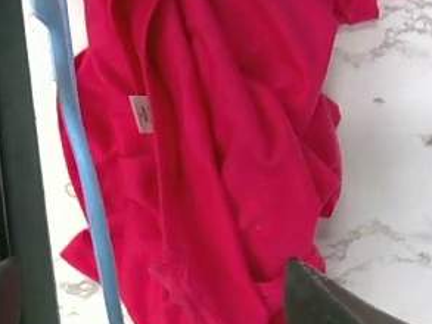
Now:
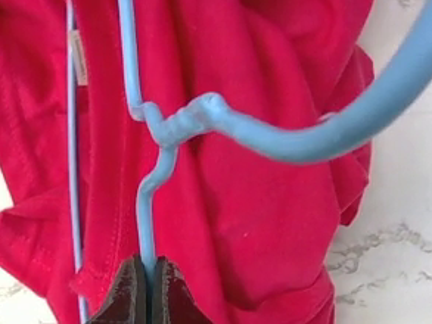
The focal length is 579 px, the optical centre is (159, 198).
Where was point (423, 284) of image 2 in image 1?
[397, 265]
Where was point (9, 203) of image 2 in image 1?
[86, 226]
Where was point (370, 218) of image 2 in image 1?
[351, 218]
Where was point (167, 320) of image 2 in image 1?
on the gripper
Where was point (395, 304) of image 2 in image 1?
[378, 281]
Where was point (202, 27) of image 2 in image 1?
[216, 90]
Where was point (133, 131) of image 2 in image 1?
[176, 164]
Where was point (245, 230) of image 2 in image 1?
[257, 223]
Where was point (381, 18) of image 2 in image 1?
[341, 76]
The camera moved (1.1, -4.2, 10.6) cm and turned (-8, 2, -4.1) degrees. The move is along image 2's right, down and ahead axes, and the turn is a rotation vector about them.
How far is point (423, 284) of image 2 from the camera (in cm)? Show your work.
Same point in image 1: (397, 265)
Lens distortion: small
With the camera's turn undone = (397, 265) rotated by (8, -2, 4.1) degrees = (369, 199)
Shift in y = 199 − 284 = -85 px
Pixels from centre = 199 − 198 = 1 px
Depth = (focal length × move down − pixels from centre × move ahead) / shift = (579 × (-4.2) − 1 × 10.6) / (-85) = (-2431.8 − 10.6) / (-85) = -2442.4 / (-85) = 28.7 cm
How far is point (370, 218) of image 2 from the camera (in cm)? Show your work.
Same point in image 1: (351, 218)
Lens distortion: small
With the camera's turn undone = (351, 218) rotated by (8, -2, 4.1) degrees = (330, 150)
Shift in y = 150 − 218 = -68 px
Pixels from centre = 150 − 198 = -48 px
Depth = (focal length × move down − pixels from centre × move ahead) / shift = (579 × (-4.2) − (-48) × 10.6) / (-68) = (-2431.8 − (-508.8)) / (-68) = -1923 / (-68) = 28.3 cm
